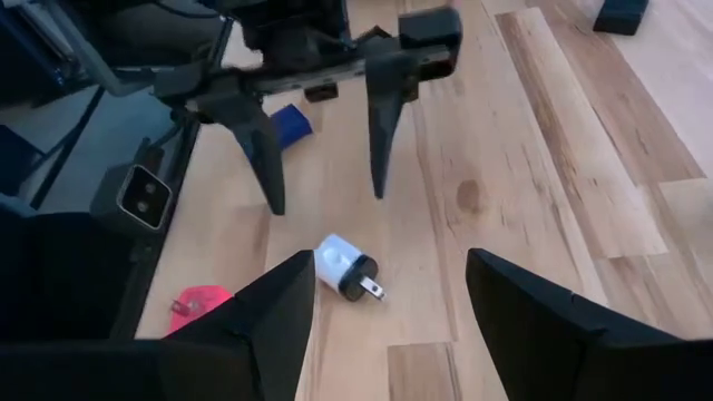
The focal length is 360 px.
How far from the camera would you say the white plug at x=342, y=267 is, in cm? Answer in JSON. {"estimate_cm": 22.2}
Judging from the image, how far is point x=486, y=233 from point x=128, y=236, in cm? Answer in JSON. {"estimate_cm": 27.6}
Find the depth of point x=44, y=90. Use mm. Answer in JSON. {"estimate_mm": 2224}
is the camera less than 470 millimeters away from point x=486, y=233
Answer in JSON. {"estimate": true}
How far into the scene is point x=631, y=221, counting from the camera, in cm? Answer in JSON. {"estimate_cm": 23.2}
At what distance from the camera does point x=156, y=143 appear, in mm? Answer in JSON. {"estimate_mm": 329}
